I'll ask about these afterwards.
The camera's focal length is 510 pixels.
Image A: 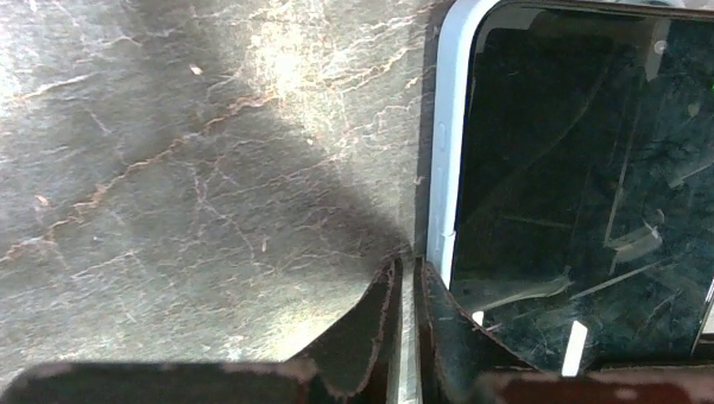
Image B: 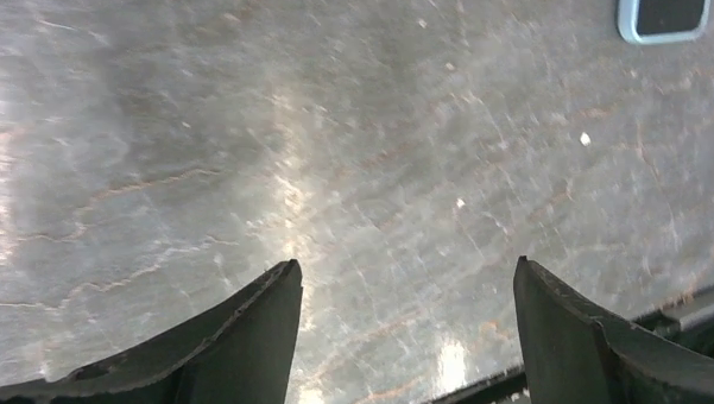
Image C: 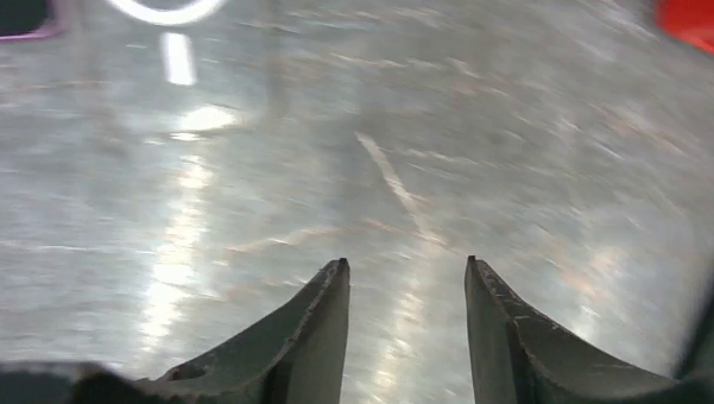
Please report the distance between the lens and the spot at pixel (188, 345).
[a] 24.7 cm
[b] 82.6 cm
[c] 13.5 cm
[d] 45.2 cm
a
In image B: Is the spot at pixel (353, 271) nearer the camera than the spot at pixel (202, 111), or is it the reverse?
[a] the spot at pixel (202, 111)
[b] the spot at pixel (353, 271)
a
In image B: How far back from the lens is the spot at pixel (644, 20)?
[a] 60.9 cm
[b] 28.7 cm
b
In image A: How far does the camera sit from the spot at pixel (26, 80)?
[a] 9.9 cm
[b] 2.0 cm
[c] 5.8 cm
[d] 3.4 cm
a
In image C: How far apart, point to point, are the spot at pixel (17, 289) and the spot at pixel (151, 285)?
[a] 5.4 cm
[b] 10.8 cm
a
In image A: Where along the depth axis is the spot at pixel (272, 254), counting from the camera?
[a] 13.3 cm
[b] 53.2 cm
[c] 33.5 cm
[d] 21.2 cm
a
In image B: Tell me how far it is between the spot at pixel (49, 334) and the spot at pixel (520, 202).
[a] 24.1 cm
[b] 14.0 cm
a
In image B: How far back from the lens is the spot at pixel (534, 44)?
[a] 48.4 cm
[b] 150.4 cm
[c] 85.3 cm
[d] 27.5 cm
d
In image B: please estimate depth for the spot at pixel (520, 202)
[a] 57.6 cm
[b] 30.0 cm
b
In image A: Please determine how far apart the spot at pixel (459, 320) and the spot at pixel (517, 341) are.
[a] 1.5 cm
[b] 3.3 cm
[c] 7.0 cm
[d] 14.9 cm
c
